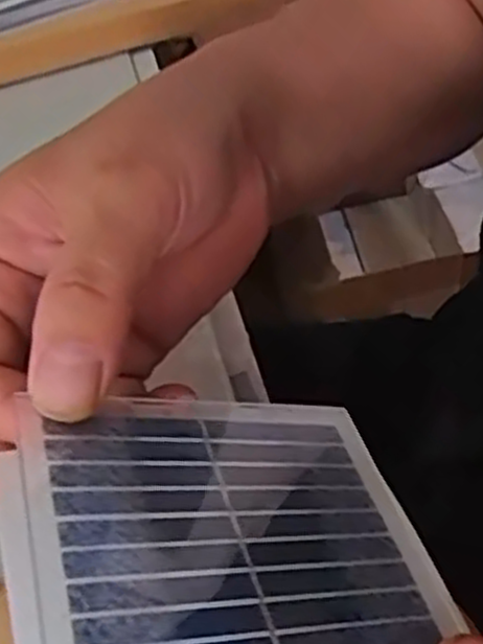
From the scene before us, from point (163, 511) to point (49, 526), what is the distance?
0.97 inches

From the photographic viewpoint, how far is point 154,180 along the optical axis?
21.4 centimetres

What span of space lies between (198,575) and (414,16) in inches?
9.71

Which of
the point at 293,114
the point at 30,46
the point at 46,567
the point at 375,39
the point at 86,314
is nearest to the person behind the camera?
the point at 46,567

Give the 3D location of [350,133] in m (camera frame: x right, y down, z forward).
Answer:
(0.040, -0.068, 0.304)

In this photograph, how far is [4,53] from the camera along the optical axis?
461 millimetres

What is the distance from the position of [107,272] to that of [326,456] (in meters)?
0.073

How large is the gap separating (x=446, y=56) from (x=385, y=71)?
0.038 meters

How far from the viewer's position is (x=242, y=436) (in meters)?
0.214

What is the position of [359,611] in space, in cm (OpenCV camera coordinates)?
(2.6, 6.3, 17.8)

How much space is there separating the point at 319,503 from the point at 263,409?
3.3 cm

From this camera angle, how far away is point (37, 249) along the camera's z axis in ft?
0.733

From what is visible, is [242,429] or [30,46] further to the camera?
[30,46]

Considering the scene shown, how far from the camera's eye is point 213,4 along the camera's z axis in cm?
47.4

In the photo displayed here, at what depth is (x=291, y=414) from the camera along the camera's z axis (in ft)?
0.746

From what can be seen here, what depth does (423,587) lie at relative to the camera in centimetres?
18.9

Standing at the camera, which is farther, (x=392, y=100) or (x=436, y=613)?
(x=392, y=100)

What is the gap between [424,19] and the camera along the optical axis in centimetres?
33.2

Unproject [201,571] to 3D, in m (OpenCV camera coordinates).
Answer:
(-0.008, 0.052, 0.176)

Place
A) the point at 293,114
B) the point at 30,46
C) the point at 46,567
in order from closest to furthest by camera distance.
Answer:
1. the point at 46,567
2. the point at 293,114
3. the point at 30,46

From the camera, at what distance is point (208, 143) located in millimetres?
234

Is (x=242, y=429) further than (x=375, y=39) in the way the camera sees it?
No

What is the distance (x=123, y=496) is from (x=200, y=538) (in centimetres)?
1.9
